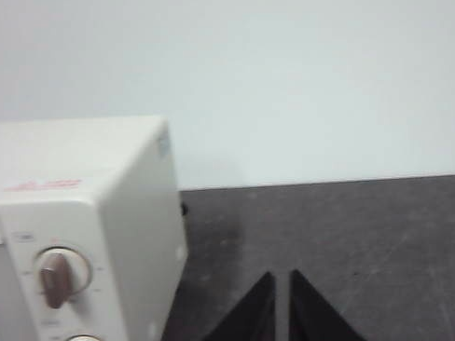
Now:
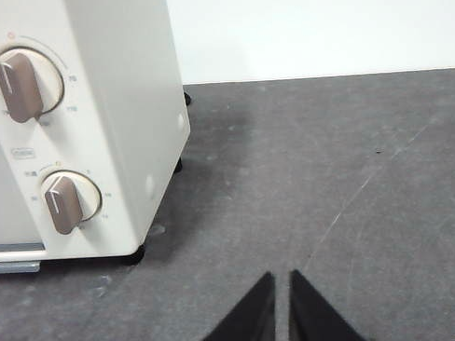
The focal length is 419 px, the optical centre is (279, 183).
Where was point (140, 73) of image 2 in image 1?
[149, 234]
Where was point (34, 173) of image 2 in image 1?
[57, 338]
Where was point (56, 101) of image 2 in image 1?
[84, 285]
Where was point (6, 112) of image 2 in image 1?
[40, 293]
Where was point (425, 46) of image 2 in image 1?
[397, 158]
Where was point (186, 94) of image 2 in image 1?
[184, 204]
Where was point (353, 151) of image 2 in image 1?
[333, 271]
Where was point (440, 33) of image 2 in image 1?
[410, 147]
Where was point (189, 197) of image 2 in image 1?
[185, 325]
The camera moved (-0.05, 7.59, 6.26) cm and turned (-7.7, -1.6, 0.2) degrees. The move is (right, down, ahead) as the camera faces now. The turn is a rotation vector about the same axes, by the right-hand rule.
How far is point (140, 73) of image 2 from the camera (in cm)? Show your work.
Match in image 1: (149, 234)
Lens distortion: small
Without the rotation = (149, 234) rotated by (7.7, 1.6, -0.2) degrees = (163, 178)
Parallax in y = 178 − 73 = 105 px
Pixels from centre = 178 − 183 = -5 px
Depth = (focal length × move down − pixels from centre × move ahead) ÷ parallax = (419 × 7.59 − (-5) × 6.26) ÷ 105 = (3180.21 − (-31.3)) ÷ 105 = 3211.51 ÷ 105 = 30.6 cm
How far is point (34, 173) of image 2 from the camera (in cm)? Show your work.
Match in image 1: (57, 338)
Lens distortion: small
Without the rotation = (57, 338) rotated by (7.7, 1.6, -0.2) degrees = (80, 276)
Parallax in y = 276 − 173 = 103 px
Pixels from centre = 276 − 183 = 93 px
Depth = (focal length × move down − pixels from centre × move ahead) ÷ parallax = (419 × 7.59 − 93 × 6.26) ÷ 103 = (3180.21 − 582.18) ÷ 103 = 2598.03 ÷ 103 = 25.2 cm
